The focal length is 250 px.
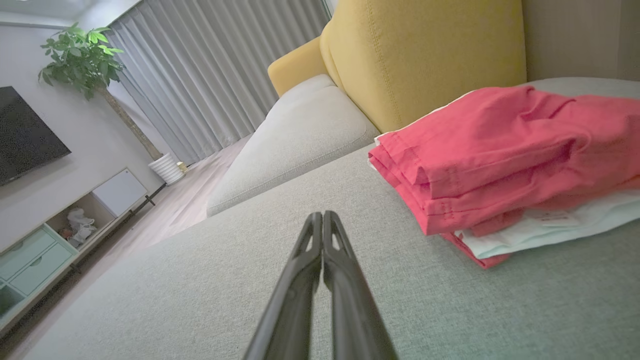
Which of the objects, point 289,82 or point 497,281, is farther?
point 289,82

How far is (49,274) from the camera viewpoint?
1649mm

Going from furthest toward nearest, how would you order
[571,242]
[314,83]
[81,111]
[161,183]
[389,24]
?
[161,183]
[81,111]
[314,83]
[389,24]
[571,242]

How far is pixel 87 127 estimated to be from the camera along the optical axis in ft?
8.631

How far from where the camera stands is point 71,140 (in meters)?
2.421

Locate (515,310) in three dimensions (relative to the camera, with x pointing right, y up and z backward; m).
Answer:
(0.117, -0.067, -0.144)

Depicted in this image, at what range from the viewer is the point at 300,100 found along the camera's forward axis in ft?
4.564

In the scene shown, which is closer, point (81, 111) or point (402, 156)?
point (402, 156)

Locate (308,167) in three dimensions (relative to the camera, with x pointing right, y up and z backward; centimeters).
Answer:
(-3.1, 8.4, -64.2)

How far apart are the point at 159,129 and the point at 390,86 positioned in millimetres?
4243

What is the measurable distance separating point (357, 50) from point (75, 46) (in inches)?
136.69

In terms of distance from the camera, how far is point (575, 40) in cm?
39.0

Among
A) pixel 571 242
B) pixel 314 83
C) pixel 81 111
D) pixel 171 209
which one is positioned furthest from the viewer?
pixel 81 111

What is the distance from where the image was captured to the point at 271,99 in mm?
3627

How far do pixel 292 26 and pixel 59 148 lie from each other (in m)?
2.941

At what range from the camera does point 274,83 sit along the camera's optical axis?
276.3 cm

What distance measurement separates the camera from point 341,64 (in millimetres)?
1084

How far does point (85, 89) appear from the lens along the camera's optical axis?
264.8cm

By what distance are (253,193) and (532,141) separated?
611 mm

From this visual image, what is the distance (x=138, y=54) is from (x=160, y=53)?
30.0 centimetres

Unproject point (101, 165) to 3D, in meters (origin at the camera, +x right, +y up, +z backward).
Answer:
(-2.417, 0.385, -2.643)

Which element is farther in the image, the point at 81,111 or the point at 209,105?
the point at 209,105

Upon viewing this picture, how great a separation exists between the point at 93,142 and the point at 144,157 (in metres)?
0.635
